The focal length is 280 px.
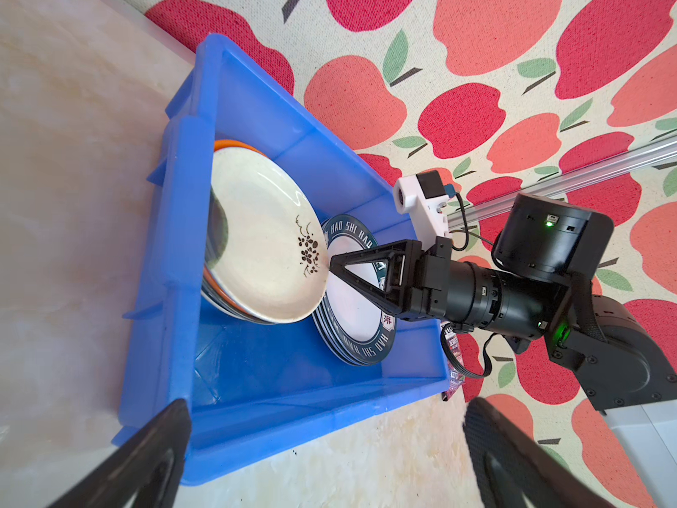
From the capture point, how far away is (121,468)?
0.211 ft

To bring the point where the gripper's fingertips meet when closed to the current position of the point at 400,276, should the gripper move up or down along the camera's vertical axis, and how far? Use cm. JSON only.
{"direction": "up", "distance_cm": 3.0}

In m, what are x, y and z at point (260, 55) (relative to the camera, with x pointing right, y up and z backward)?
(-0.096, 0.225, -0.337)

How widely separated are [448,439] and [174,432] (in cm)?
63.0

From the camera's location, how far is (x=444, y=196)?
295 millimetres

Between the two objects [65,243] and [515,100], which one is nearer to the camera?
[65,243]

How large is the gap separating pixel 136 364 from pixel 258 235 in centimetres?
12.6

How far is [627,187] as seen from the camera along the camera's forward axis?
2.175 ft

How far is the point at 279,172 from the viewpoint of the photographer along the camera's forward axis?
0.945 ft

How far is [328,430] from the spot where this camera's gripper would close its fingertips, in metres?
0.103

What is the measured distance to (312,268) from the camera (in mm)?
294

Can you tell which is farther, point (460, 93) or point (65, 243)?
point (460, 93)

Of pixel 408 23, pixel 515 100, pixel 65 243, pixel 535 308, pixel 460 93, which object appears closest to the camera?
pixel 65 243

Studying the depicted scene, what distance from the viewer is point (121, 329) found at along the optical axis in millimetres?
185

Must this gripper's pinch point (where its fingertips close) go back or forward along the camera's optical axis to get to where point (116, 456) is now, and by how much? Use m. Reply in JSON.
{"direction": "back", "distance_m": 0.028}

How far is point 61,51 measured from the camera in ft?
0.636

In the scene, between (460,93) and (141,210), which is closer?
(141,210)

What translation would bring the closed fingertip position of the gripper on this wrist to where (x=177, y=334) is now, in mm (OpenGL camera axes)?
(-66, 16, -26)

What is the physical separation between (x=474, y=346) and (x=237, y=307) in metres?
0.758

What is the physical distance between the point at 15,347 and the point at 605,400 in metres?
0.398

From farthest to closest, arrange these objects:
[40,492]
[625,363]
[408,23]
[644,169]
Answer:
[644,169] → [408,23] → [625,363] → [40,492]

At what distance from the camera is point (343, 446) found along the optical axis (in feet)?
1.085

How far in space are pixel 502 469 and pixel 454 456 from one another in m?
0.619

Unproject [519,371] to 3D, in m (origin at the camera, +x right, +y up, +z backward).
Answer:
(0.443, -0.270, -0.720)

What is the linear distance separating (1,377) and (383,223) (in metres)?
0.401

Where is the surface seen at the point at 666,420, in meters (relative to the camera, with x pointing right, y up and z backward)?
(0.243, -0.116, -0.223)

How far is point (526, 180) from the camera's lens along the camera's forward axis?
726 mm
